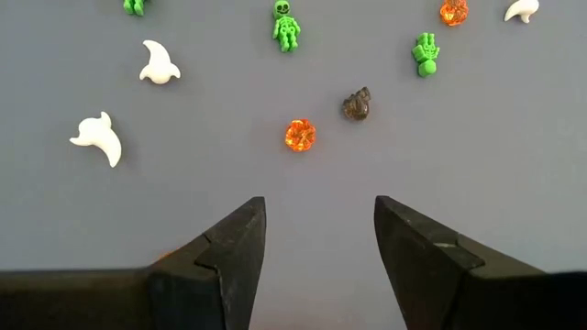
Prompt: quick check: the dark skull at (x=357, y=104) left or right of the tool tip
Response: Right.

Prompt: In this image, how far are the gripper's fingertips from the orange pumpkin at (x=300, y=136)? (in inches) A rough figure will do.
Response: 4 inches.

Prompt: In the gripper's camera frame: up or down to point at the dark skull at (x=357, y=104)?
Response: Up.

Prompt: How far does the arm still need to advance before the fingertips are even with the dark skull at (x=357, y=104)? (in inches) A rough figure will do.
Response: 5 inches.

